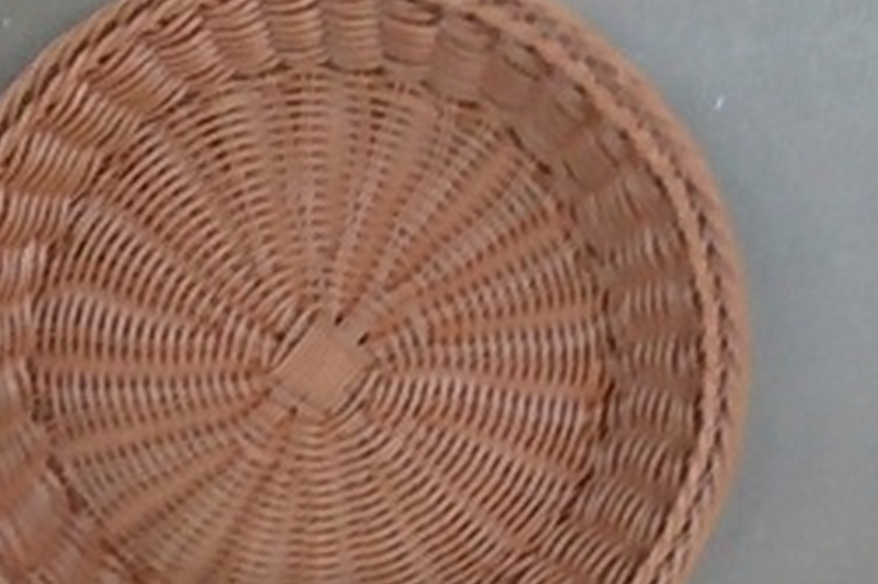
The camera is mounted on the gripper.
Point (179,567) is 1.6 cm above the table.
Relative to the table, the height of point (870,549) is 0.0 cm.
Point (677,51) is 0.0 cm above the table.
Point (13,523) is 3.7 cm above the table.
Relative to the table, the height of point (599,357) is 1.9 cm.
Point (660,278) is 4.1 cm above the table.
